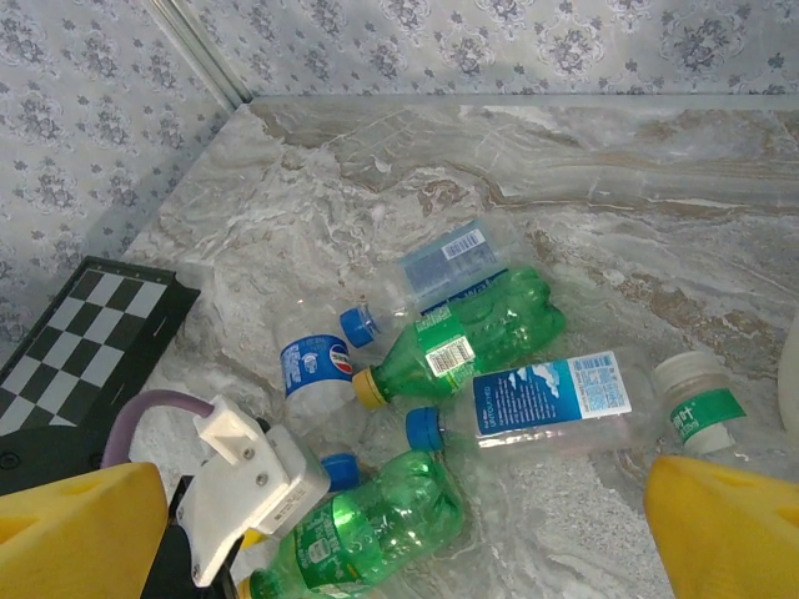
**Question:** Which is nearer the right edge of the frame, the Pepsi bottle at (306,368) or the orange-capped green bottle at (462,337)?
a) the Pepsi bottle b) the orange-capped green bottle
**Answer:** b

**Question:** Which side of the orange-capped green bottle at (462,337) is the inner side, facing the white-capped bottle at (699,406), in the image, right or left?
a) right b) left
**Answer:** a

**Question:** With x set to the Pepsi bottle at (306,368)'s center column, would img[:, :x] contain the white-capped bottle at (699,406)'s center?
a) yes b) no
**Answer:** b

